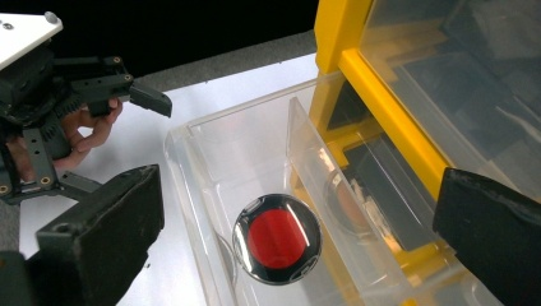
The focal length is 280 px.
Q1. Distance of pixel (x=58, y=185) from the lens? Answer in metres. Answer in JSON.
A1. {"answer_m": 0.20}

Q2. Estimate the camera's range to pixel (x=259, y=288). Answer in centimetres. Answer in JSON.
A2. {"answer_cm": 29}

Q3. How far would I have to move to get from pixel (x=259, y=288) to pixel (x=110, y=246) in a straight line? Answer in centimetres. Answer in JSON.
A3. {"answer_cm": 26}

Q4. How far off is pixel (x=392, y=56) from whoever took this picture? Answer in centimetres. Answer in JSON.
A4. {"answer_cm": 13}

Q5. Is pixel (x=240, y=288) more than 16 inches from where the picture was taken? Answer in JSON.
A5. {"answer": false}

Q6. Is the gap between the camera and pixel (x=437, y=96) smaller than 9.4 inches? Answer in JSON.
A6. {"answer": true}

